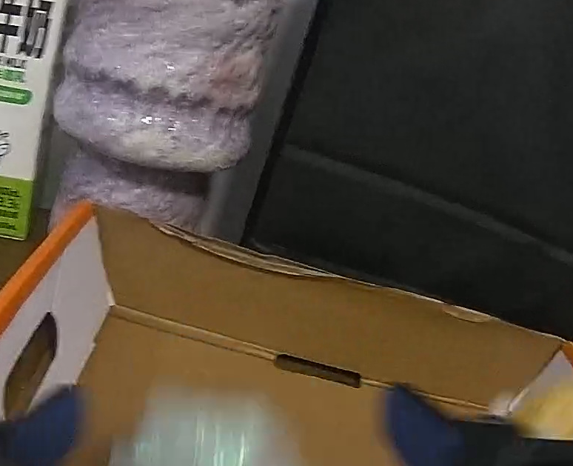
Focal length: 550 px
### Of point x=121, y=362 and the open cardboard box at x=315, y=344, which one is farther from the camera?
Probably the open cardboard box at x=315, y=344.

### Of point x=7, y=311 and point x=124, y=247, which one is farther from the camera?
Probably point x=124, y=247.

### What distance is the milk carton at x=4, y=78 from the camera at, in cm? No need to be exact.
Roughly 32 centimeters from the viewpoint.

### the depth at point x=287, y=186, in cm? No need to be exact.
34 centimeters from the camera.

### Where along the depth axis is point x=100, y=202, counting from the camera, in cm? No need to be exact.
Depth: 31 centimeters.

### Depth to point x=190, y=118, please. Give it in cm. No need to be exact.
It's roughly 32 centimeters from the lens.

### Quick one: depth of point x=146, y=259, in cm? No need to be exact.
Depth: 32 centimeters.

